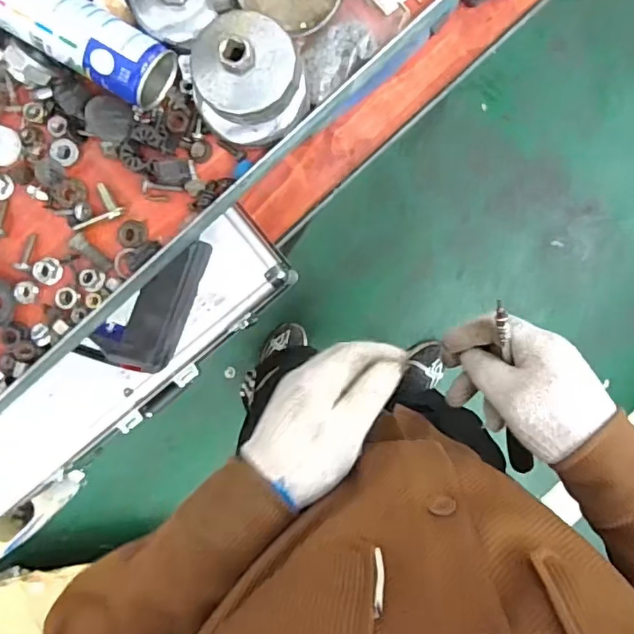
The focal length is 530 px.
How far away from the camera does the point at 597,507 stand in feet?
1.252

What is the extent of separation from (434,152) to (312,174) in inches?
21.39

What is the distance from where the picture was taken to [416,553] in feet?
0.994

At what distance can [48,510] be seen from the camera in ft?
4.590

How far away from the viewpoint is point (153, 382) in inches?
34.28

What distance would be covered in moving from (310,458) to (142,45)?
33.0cm

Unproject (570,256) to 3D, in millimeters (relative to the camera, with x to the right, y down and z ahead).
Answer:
(677, -163, 1352)

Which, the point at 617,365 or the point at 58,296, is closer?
the point at 58,296

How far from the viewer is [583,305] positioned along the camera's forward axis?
135.7 centimetres

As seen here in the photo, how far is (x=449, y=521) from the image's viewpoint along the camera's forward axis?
323mm

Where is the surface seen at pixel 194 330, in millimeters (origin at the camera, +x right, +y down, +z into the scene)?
(-183, 16, 835)

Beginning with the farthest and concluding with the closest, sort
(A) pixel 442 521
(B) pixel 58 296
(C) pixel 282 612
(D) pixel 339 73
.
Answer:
(B) pixel 58 296, (D) pixel 339 73, (A) pixel 442 521, (C) pixel 282 612

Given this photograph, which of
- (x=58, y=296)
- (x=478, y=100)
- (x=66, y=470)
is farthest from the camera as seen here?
(x=478, y=100)

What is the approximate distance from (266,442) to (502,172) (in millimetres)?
1196

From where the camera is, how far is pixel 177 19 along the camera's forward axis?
0.402 meters

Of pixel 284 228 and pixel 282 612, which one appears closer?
pixel 282 612

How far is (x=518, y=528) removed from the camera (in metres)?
0.325

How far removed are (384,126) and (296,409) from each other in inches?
27.82

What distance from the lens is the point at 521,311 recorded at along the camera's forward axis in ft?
4.543

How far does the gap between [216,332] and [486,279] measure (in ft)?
2.708

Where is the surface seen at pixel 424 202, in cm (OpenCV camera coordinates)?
(29.5, -31.5, 139.7)

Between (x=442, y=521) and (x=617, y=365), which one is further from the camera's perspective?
(x=617, y=365)

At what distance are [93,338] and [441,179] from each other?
97.2 cm
